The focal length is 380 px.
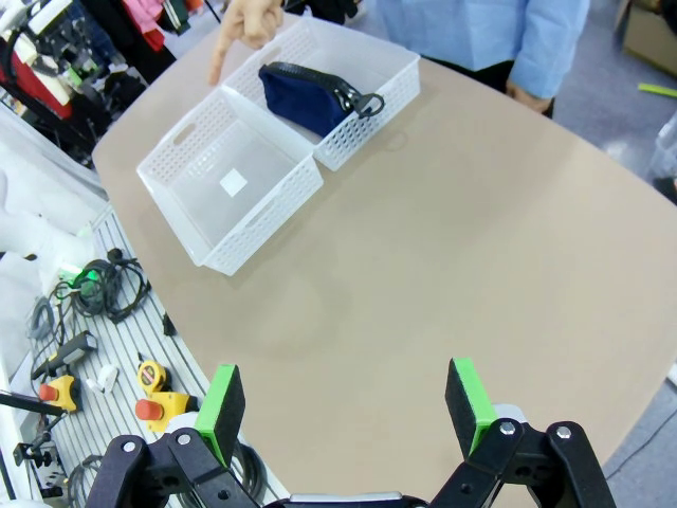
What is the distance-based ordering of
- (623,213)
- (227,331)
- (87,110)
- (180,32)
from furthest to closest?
(87,110) → (180,32) → (227,331) → (623,213)

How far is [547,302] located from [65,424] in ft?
3.427

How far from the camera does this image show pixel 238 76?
62.7 centimetres

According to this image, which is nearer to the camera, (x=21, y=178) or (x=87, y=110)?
(x=21, y=178)

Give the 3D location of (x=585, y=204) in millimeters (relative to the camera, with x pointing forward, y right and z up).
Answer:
(408, 307, 70)

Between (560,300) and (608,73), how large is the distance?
1.829m

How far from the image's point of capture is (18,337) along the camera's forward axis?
1477 mm

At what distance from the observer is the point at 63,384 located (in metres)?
0.697

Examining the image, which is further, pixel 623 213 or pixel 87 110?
pixel 87 110

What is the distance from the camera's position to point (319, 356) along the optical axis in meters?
0.452

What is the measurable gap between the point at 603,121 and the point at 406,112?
55.85 inches

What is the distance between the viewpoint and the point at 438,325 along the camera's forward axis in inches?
16.54

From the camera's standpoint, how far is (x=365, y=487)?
0.375 m

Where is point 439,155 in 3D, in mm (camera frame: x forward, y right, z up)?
(504, 138, 146)

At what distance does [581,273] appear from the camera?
38.3 cm

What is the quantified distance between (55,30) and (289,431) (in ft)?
2.292

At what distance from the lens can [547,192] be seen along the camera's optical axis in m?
0.432
